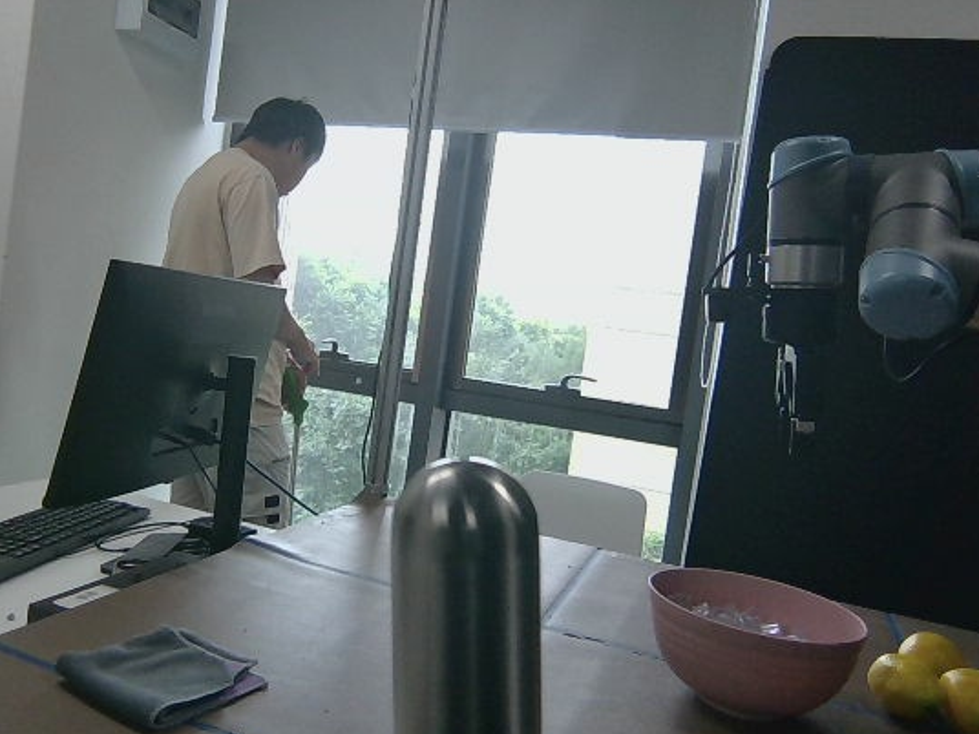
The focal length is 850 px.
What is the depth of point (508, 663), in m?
0.12
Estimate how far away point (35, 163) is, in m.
2.26
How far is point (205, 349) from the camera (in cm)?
126.8
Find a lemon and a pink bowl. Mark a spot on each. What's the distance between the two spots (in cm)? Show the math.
Lemon: at (901, 680), depth ≈ 81.8 cm
Pink bowl: at (749, 672), depth ≈ 73.3 cm
Offset across the image ≈ 18.6 cm
Depth offset = 81.8 − 73.3 = 8.5 cm
Total distance = √(offset across the image² + depth offset²) = √(18.6² + 8.5²) = 20.5 cm
